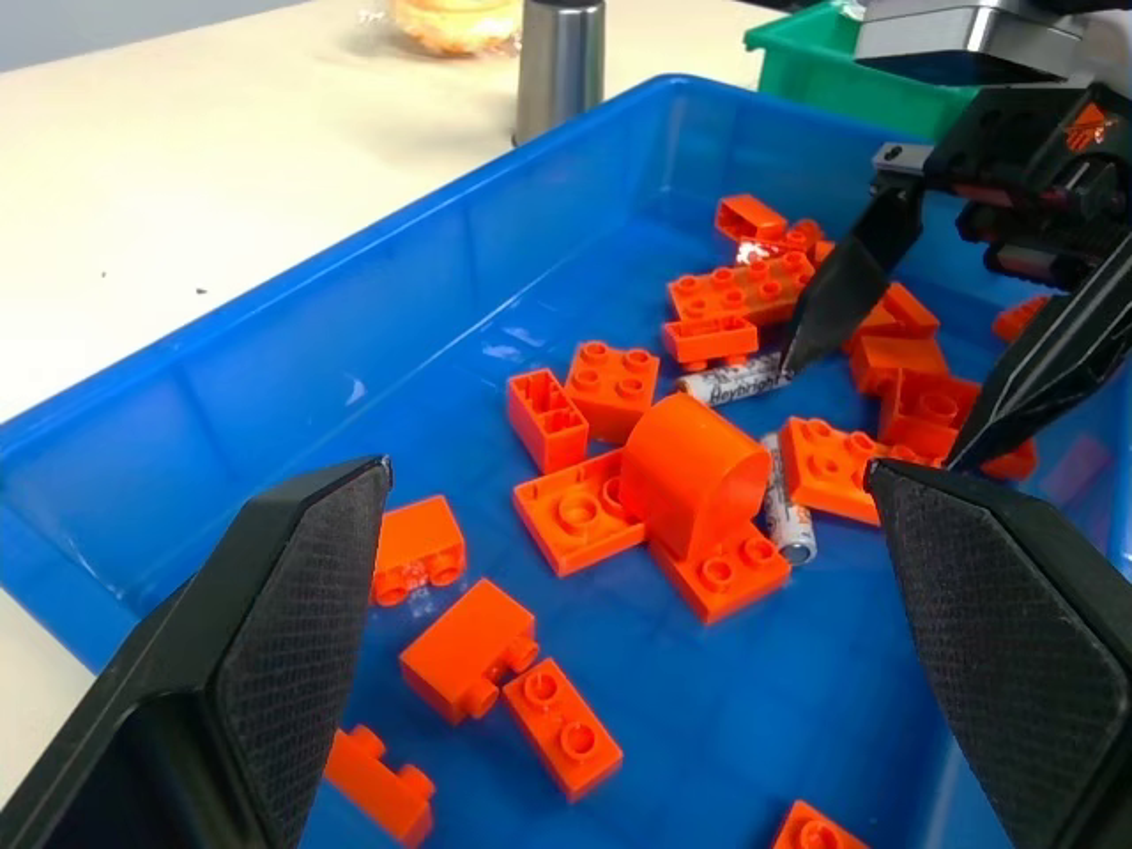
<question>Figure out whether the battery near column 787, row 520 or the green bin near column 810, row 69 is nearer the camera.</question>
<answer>the battery</answer>
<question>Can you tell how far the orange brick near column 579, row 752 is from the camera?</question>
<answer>6.3 in</answer>
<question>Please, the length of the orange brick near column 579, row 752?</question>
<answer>1.2 in</answer>
